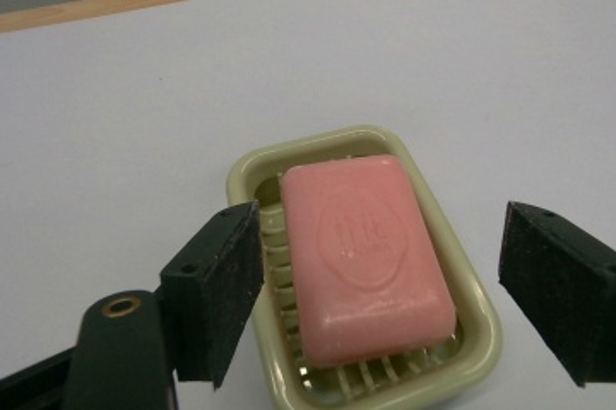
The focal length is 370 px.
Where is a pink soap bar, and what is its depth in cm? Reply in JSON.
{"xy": [365, 257], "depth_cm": 13.1}
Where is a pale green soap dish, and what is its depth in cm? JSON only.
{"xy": [474, 322], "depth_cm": 13.6}
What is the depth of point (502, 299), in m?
0.169
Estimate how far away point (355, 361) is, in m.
0.124
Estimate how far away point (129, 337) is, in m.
0.059
